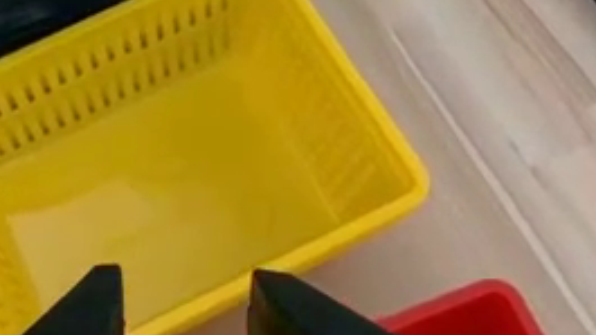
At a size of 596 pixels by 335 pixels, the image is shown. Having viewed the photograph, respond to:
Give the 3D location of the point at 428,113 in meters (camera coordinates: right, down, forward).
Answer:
(0.055, -0.024, 0.344)

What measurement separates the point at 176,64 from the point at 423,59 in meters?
0.258

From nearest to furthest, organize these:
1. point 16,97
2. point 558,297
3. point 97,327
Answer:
1. point 97,327
2. point 16,97
3. point 558,297

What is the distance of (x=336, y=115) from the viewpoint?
0.277m

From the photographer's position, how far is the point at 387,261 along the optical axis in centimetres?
31.6

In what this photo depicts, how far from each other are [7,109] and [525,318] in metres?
0.192

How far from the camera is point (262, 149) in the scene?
0.310 meters

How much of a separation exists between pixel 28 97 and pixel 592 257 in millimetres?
359

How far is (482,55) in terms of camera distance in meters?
0.532

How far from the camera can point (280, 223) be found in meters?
0.299

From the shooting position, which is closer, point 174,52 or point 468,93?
point 174,52

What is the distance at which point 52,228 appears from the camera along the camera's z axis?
0.289 metres

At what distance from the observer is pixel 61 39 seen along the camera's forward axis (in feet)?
0.847

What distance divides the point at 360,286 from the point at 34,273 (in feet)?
0.434

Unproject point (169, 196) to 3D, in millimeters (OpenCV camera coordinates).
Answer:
(-53, 12, 299)

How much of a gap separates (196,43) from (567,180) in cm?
29.3

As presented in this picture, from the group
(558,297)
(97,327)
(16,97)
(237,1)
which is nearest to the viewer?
(97,327)

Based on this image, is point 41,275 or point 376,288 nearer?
point 41,275

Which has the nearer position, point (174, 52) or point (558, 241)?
point (174, 52)

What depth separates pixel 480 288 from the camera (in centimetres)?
24.6

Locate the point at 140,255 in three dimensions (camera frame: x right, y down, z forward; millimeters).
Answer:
(-63, 35, 289)

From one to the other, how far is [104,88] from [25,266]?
80 millimetres

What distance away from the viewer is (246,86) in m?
0.318
